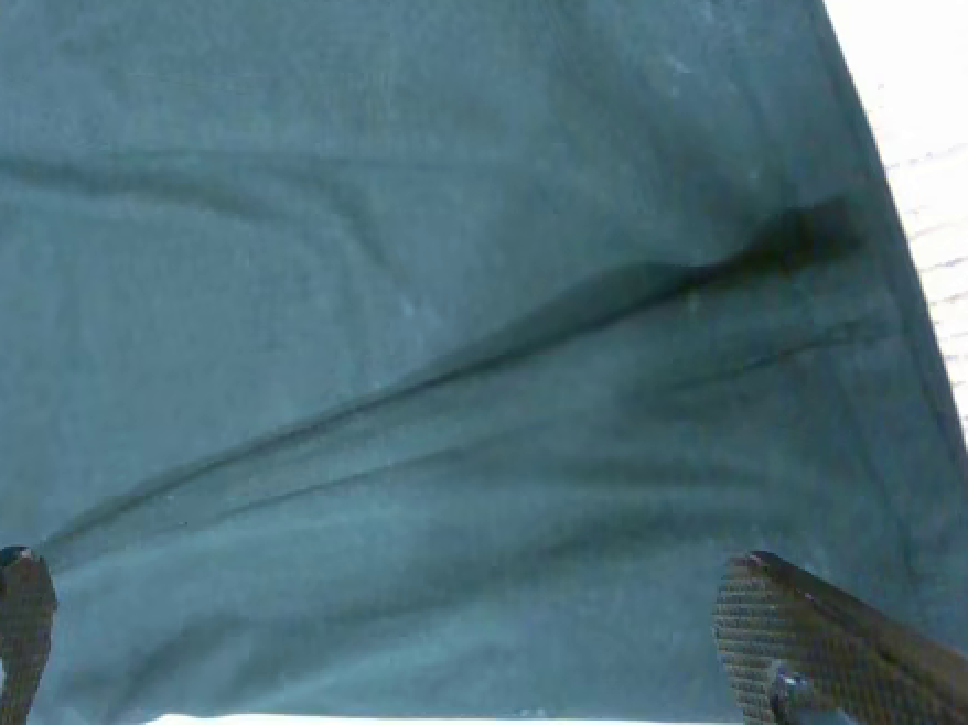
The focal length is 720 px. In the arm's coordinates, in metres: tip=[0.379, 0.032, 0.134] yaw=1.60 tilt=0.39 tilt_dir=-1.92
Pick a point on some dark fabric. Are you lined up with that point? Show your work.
Dark fabric: at (334, 287)
Where the gripper would land: (549, 317)
Offset right in the image ≈ -0.075 m
Offset up in the image ≈ 0.002 m
Image right, in the arm's axes = (cos(yaw), sin(yaw)) = (cos(1.60), sin(1.60)) = (-0.029, 1.000)
Image up, in the arm's axes = (-sin(yaw), cos(yaw)) = (-1.000, -0.029)
Move = offset right · image right + offset up · image up = -0.075 · (-0.029, 1.000) + 0.002 · (-1.000, -0.029) = (0.000, -0.075) m
Target = tip + move = (0.379, 0.032) + (0.000, -0.075) = (0.379, -0.043) m
Length of the move = √(0.000² + (-0.075)²) = 0.075 m
Lined up (within 0.02 m)? 0.075 ≥ 0.02, so no
